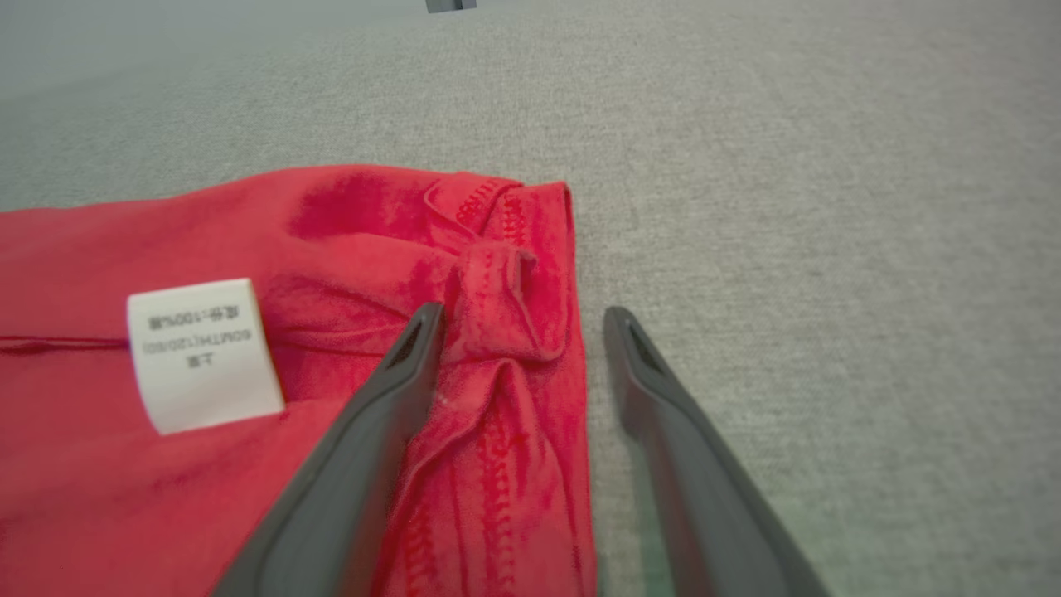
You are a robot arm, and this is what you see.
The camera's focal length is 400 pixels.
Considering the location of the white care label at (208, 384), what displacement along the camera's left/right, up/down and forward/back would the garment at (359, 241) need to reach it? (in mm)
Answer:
left by 22 mm; down by 33 mm; back by 25 mm
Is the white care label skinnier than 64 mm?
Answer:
yes
